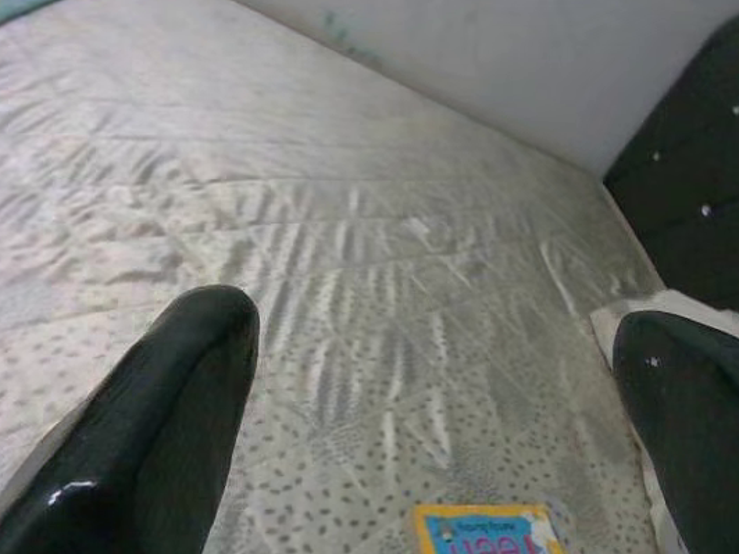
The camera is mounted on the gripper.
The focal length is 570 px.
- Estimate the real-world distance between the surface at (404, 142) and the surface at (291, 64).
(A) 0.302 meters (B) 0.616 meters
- A
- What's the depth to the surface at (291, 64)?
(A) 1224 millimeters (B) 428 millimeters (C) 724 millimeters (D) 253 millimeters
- A
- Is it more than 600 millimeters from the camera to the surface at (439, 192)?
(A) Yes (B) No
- A
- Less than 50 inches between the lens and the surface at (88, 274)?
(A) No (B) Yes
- B
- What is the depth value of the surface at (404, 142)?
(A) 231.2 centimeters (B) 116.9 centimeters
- B
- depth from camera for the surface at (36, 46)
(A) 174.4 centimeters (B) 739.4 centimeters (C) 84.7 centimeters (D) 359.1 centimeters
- C
